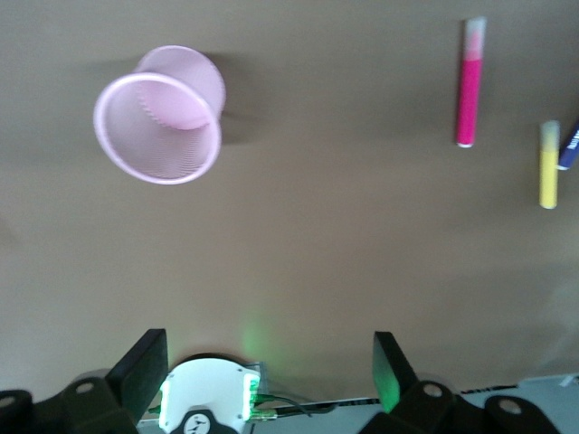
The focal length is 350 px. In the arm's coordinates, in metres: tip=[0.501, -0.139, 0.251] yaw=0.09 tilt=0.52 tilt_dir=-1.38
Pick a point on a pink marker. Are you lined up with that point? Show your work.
Pink marker: pixel (475, 26)
Where the gripper would land: (265, 140)
Gap right in the picture ≈ 0.200 m
Gap up in the picture ≈ 0.105 m
Picture right, in the arm's axes = (cos(yaw), sin(yaw)) = (cos(0.09), sin(0.09)) = (0.996, 0.090)
Picture up, in the arm's axes = (-sin(yaw), cos(yaw)) = (-0.090, 0.996)
Move = gap right · picture right + gap up · picture up = 0.200 · (0.996, 0.090) + 0.105 · (-0.090, 0.996) = (0.190, 0.123) m
New position = tip + move = (0.501, -0.139) + (0.190, 0.123) = (0.691, -0.016) m
Length of the move = √(0.190² + 0.123²) = 0.226 m
Lined up (within 0.02 m)? 0.226 ≥ 0.02, so no
